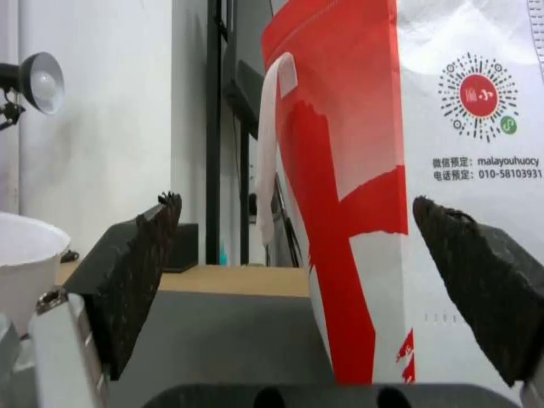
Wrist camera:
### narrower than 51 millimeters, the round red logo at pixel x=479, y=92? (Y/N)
Y

